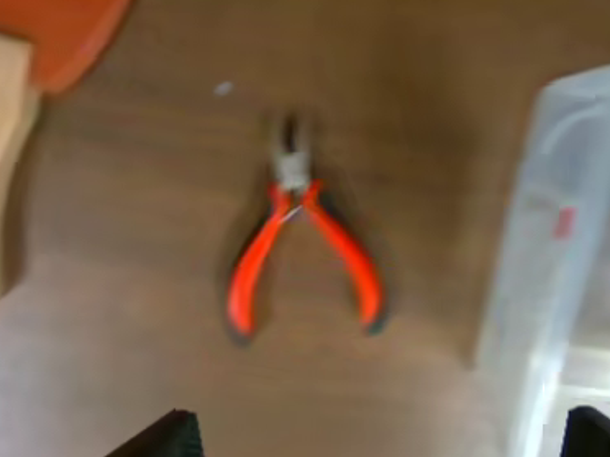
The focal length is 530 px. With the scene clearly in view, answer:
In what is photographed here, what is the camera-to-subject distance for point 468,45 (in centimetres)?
23.9

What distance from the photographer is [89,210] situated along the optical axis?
0.877ft

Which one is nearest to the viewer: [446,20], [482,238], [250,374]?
[446,20]

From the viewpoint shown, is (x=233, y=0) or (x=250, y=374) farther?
(x=250, y=374)

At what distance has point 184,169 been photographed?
0.260 meters

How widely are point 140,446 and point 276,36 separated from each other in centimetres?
20.1

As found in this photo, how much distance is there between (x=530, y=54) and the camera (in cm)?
23.8

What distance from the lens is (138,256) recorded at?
27.1cm

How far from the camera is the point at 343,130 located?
0.251 metres

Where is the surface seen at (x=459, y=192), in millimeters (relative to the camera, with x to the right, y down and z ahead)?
(76, -18, 254)

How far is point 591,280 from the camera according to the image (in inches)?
10.25

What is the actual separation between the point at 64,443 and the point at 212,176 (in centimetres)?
16.5

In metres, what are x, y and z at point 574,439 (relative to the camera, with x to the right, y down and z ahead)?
(0.046, 0.036, 0.083)

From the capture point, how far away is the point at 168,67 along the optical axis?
0.250m

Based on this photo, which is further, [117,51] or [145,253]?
[145,253]

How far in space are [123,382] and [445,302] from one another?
0.170 m

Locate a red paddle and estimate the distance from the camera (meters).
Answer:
[2,43], 0.235 meters

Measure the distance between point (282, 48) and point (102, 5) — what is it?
7.5cm
